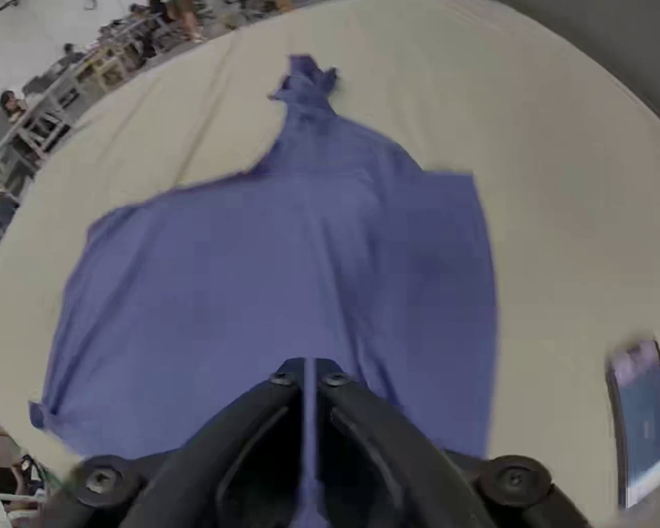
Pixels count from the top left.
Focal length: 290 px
Q: Looking at this photo, what's the depth of the spot at (x=150, y=340)?
A: Approximately 29.2 cm
Q: In terms of distance to the camera, which is greater: the spot at (x=316, y=341) or the spot at (x=115, y=252)?
A: The spot at (x=115, y=252)
Q: Judging by depth only, is the spot at (x=534, y=374) nearer to the viewer than the spot at (x=398, y=112)? Yes or no?
A: Yes
Q: How much distance lies between the spot at (x=363, y=333) and the spot at (x=398, y=112), point to point?
A: Approximately 31.3 cm
